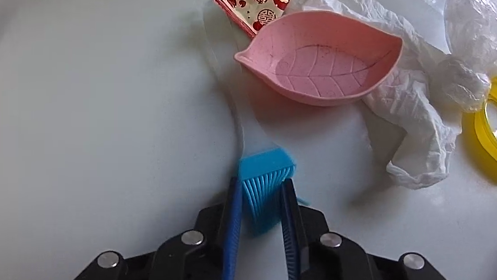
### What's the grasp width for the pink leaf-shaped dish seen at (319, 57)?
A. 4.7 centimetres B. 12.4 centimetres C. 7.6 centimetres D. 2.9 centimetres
C

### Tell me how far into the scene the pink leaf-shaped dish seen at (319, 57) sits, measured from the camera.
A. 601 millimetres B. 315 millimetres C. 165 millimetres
C

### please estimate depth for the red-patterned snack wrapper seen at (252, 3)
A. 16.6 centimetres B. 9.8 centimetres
A

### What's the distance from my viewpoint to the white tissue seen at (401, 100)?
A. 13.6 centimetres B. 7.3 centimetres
A

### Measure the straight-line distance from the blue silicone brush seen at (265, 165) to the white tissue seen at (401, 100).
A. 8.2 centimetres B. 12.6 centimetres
A

